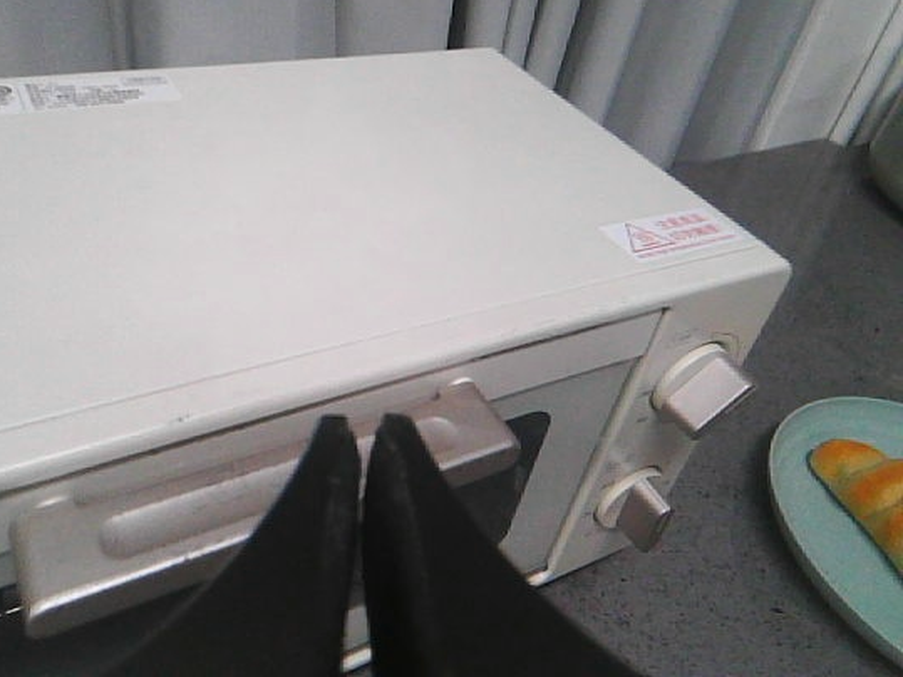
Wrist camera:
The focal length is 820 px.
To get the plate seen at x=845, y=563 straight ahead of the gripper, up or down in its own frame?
down
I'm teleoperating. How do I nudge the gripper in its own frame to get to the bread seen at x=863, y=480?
11 in right; 8 in down; 11 in forward
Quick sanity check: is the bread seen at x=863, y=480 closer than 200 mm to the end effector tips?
no
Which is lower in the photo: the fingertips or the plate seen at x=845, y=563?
the plate seen at x=845, y=563
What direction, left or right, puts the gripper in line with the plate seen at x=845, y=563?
right
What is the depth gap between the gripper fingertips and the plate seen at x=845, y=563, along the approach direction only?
10 in
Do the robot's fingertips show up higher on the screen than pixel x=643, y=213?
no
